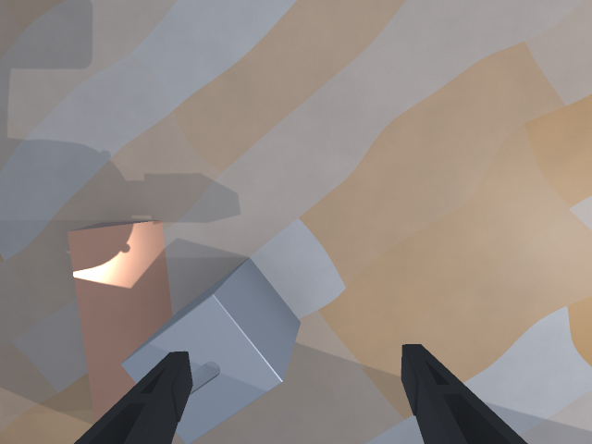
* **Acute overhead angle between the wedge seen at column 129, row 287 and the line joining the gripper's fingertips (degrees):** 89
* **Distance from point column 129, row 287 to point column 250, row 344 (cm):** 11
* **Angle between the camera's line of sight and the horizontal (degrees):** 78
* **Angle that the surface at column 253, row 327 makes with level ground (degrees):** 90
